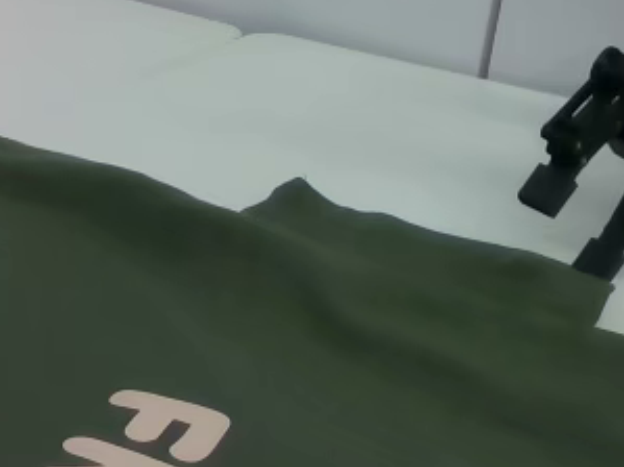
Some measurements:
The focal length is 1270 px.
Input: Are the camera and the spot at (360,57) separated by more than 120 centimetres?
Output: no
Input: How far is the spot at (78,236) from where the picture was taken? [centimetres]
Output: 56.9 centimetres
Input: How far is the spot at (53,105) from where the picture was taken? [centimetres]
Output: 73.7 centimetres
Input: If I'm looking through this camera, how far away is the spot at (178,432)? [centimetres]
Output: 43.7 centimetres
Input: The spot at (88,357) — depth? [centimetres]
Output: 47.6 centimetres
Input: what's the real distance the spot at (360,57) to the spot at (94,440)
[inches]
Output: 20.6 inches
